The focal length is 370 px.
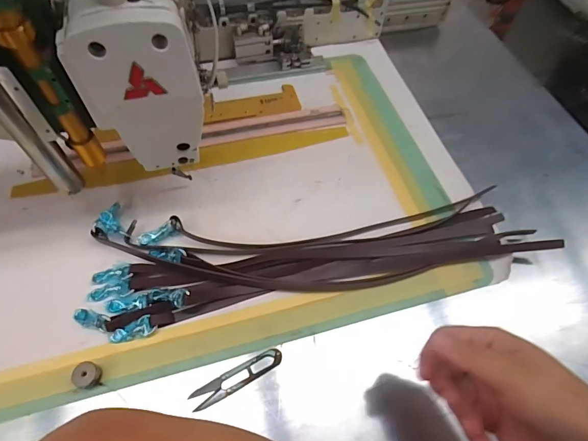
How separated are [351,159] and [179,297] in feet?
1.057

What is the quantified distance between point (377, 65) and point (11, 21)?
56.4cm

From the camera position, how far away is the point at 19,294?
43.7cm

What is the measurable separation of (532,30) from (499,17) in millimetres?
809

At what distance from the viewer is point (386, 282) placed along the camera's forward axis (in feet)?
1.488

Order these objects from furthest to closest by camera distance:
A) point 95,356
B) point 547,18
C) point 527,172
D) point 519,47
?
point 519,47 > point 547,18 > point 527,172 > point 95,356

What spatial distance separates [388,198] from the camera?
52.3cm

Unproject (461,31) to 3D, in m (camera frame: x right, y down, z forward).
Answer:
(0.337, -0.381, 0.741)

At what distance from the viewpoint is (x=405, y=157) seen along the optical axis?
1.886ft

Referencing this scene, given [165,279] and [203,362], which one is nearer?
[203,362]

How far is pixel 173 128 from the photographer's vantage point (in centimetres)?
39.3

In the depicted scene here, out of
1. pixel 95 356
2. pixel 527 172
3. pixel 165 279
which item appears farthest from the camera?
pixel 527 172

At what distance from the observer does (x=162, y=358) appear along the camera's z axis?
402mm

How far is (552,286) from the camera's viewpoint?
469mm

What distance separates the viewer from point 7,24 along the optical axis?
285 mm

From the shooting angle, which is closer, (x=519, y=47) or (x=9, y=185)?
(x=9, y=185)

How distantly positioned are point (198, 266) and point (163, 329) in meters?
0.081

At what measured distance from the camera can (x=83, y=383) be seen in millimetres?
368

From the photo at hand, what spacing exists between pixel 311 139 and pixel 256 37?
0.208 m

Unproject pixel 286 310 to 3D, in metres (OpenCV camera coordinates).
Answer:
(-0.009, 0.106, 0.434)

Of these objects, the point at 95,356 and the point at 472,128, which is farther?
the point at 472,128

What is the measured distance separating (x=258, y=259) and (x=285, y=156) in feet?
0.601

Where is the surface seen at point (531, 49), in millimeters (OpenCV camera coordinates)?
(813, -586, 1256)
